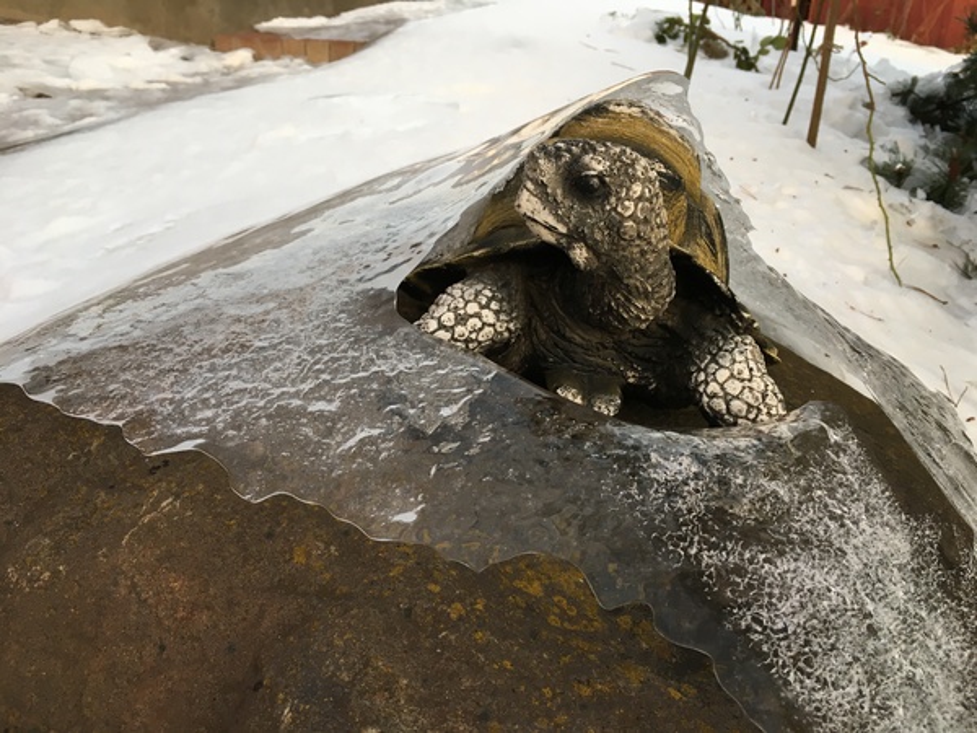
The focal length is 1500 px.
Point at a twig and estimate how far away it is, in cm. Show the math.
Pixel: (871, 158)
Opposite edges: (855, 31), (901, 285)
Apparent size = √((901 − 855)² + (285 − 31)²) = 258 px
Physical size ≈ 45.0 cm
Depth = focal length × physical size ÷ apparent size = 1500 × 45.0 ÷ 258 = 261.6 cm
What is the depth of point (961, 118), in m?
3.065
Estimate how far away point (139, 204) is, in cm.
258.8
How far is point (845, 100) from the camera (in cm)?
329.5
